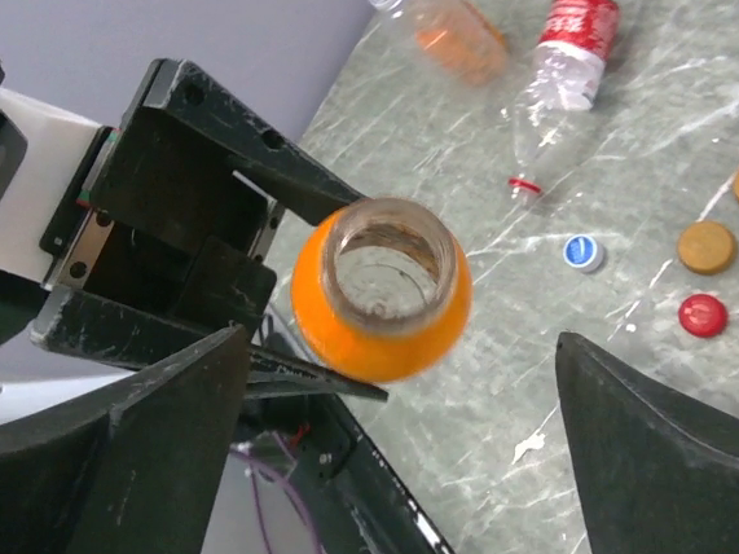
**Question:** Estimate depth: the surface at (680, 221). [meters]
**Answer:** ~0.424 m

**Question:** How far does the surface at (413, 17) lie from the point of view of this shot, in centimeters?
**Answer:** ~43.8 cm

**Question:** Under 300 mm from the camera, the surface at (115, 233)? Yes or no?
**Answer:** yes

